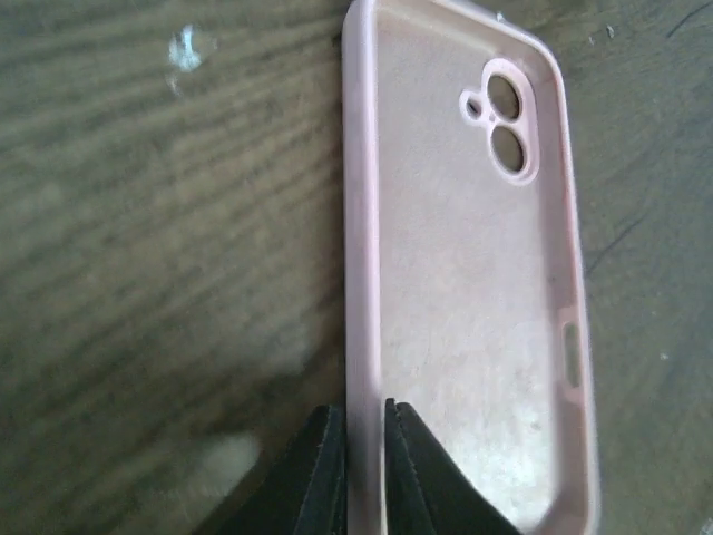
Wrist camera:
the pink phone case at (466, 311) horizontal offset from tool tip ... right 1.1 inches
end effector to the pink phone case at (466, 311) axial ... 1.3 inches
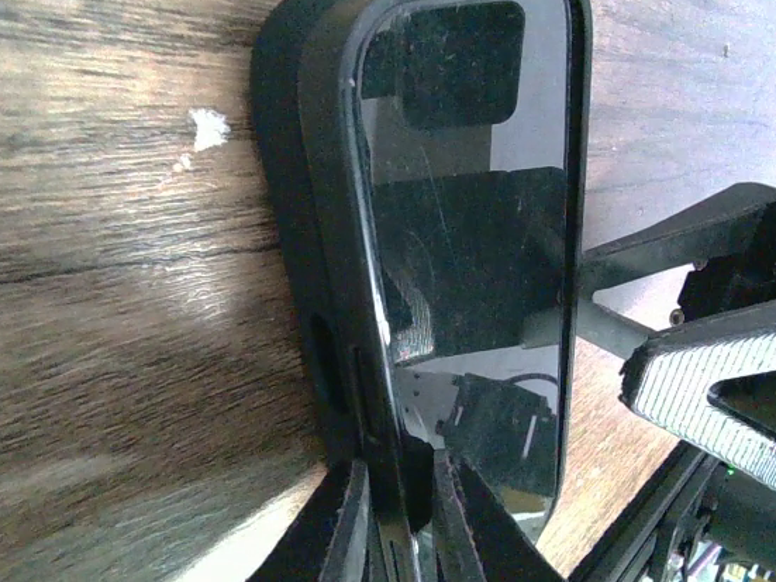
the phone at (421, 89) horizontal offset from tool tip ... right 0.1 inches
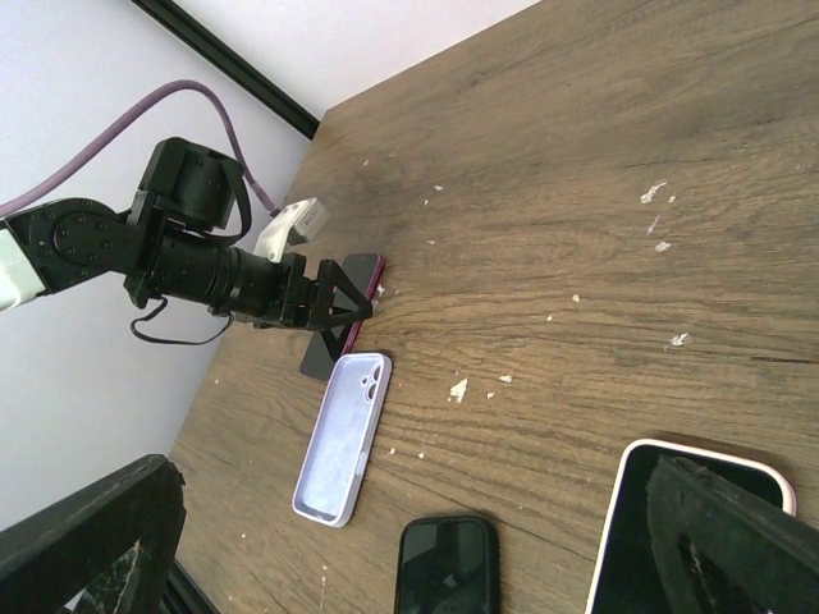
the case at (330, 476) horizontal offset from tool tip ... left 2.9 inches
